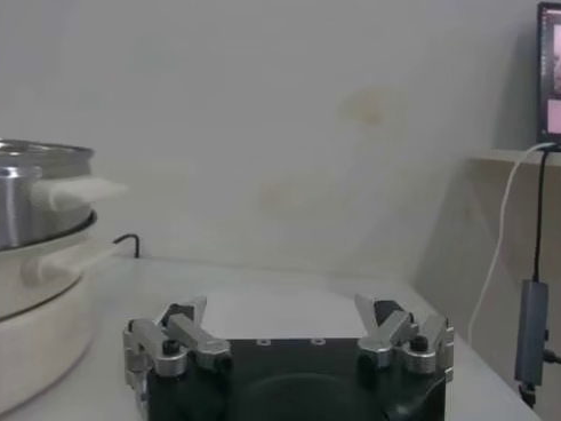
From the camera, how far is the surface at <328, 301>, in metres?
around 0.576 m
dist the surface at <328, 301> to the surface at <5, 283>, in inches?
around 16.5 in
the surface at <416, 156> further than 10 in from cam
yes
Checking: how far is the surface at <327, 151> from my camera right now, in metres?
around 0.692 m
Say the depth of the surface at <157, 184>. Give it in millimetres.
around 700 mm
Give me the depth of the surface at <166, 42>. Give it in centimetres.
around 67.4 cm
